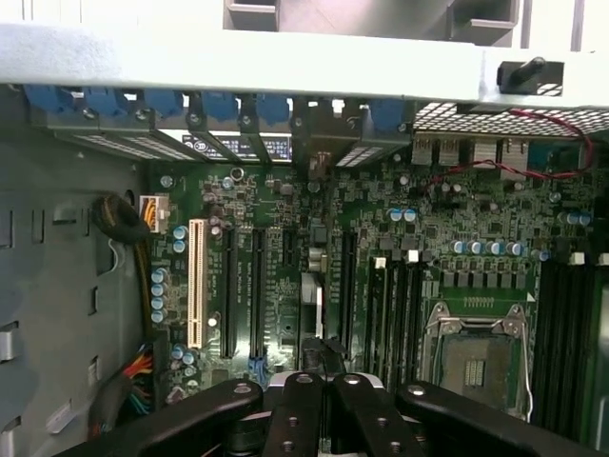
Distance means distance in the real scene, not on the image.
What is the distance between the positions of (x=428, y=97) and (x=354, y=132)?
42mm

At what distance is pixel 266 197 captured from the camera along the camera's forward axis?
0.844 ft

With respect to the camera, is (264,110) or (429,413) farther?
(264,110)

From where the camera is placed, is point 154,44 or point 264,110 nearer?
point 154,44

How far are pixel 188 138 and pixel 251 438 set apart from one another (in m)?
0.129

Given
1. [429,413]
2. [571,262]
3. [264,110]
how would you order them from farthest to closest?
[571,262]
[264,110]
[429,413]

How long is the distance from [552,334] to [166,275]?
27.6 centimetres

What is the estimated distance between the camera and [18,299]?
14.4cm

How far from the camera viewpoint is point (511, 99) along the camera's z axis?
10.9 centimetres

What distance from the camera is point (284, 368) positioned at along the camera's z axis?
0.264m

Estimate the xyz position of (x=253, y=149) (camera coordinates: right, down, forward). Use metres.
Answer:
(-0.026, -0.043, 0.196)

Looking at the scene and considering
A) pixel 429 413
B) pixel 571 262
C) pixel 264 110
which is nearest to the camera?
pixel 429 413

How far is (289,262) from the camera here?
0.840 feet

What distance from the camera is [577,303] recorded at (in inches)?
10.50

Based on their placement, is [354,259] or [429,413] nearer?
[429,413]

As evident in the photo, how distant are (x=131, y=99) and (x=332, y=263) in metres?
0.162

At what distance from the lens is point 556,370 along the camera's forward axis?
270mm

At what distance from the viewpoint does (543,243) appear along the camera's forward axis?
0.265 metres

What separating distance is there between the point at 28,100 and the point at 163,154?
3.10 inches

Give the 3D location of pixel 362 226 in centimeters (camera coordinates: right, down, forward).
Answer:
(4.0, -0.5, 26.0)

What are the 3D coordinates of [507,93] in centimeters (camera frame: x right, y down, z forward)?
(6.0, -4.1, 10.9)

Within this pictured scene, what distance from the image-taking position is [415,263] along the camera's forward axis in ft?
0.835

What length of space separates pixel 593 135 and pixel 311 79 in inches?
7.83
